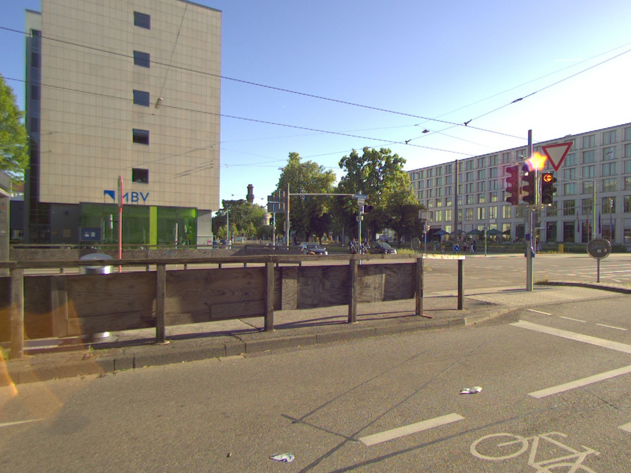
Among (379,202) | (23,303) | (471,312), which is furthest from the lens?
(379,202)

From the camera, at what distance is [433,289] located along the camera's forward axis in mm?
11111

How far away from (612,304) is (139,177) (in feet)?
120

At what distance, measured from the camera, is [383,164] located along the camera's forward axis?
66.5 m

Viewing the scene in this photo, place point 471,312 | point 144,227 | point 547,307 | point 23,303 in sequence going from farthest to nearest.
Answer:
point 144,227 > point 547,307 > point 471,312 > point 23,303

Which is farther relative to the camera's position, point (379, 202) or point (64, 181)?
point (379, 202)

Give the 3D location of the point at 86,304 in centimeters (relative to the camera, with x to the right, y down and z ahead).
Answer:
(-266, 76, 492)

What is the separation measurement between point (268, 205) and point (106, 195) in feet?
45.0

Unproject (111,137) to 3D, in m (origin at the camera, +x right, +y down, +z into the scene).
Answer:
(-17.36, -8.13, 35.93)

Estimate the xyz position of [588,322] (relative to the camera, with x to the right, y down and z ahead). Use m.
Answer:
(4.96, 1.51, 7.07)

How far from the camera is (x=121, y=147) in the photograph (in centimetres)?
3623

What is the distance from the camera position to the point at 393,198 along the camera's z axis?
188ft

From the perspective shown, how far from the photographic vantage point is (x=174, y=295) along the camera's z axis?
5363 mm

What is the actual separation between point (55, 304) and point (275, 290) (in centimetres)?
262

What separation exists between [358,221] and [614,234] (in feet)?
160

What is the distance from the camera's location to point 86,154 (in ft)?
115

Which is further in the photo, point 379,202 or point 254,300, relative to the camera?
point 379,202

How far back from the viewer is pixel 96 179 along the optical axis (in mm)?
35445

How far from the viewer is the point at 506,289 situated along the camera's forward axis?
35.1 feet

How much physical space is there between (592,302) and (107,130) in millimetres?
37361

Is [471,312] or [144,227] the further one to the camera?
[144,227]

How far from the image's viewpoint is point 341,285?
6.54m

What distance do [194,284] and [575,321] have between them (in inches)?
258
